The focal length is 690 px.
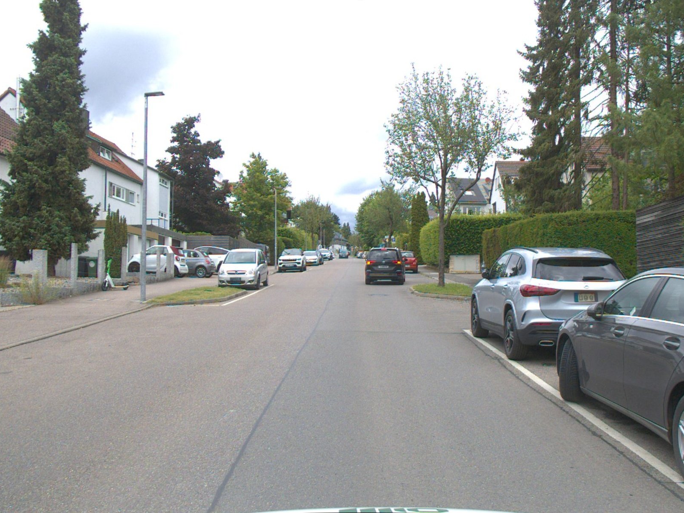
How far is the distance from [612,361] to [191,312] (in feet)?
43.9

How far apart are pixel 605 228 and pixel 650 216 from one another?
581cm

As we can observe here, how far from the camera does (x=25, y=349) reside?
464 inches

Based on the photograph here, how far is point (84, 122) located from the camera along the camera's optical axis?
26.2 m

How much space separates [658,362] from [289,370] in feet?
16.3

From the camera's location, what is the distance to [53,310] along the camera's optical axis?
723 inches

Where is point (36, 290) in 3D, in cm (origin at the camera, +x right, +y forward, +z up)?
(-862, 1966, -93)

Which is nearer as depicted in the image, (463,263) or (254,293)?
(254,293)

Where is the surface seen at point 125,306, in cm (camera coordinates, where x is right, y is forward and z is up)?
(-602, 1941, -133)

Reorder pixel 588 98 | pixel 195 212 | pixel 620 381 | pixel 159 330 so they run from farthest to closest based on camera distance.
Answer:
1. pixel 195 212
2. pixel 588 98
3. pixel 159 330
4. pixel 620 381

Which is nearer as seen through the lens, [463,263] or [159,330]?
[159,330]

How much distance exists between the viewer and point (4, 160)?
3026cm

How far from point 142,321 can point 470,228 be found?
1316 inches

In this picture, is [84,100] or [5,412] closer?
[5,412]

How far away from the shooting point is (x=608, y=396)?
6557 millimetres

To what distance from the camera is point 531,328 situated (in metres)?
9.59

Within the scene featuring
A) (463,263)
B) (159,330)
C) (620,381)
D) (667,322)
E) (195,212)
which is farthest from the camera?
(195,212)

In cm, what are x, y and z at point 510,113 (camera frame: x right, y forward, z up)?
(599, 2438, 483)

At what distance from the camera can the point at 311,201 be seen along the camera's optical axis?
3133 inches

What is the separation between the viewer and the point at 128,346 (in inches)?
456

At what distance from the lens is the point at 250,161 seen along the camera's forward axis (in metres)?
70.2

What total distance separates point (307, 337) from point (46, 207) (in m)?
16.1

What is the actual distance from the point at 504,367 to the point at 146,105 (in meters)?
15.4
